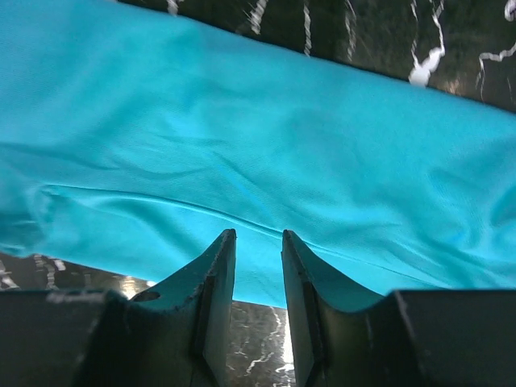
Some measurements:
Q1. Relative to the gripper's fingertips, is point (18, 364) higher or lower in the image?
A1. Lower

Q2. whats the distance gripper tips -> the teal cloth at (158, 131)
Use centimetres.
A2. About 10.5 cm

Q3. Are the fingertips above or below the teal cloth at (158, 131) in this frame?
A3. Below

